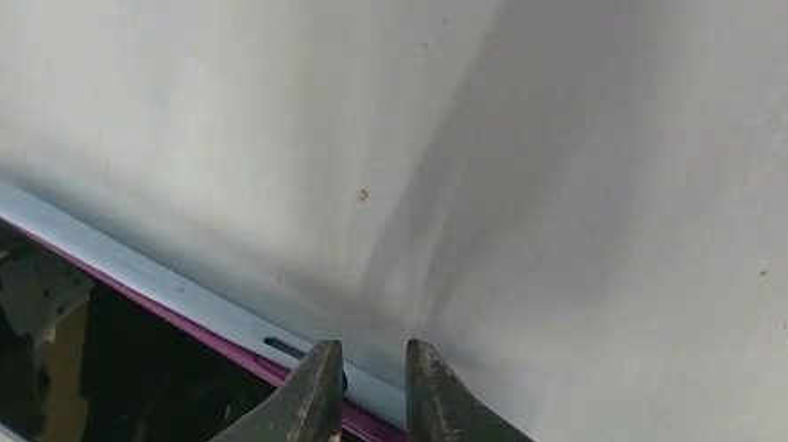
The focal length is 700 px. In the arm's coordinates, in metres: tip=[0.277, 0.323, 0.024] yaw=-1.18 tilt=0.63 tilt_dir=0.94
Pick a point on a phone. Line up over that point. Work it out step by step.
Phone: pixel (90, 353)
Going straight down, the gripper lands at: (383, 321)
Offset right in the picture ≈ -0.078 m
Offset up in the picture ≈ -0.016 m
Picture right, in the arm's axes = (cos(yaw), sin(yaw)) = (cos(-1.18), sin(-1.18)) = (0.381, -0.925)
Picture up, in the arm's axes = (-sin(yaw), cos(yaw)) = (0.925, 0.381)
Move = offset right · picture right + offset up · picture up = -0.078 · (0.381, -0.925) + (-0.016) · (0.925, 0.381) = (-0.045, 0.066) m
Goal = tip + move = (0.277, 0.323) + (-0.045, 0.066) = (0.232, 0.389) m
Length of the move = √((-0.045)² + 0.066²) = 0.080 m
Already lined up (within 0.02 m)? 0.080 ≥ 0.02, so no
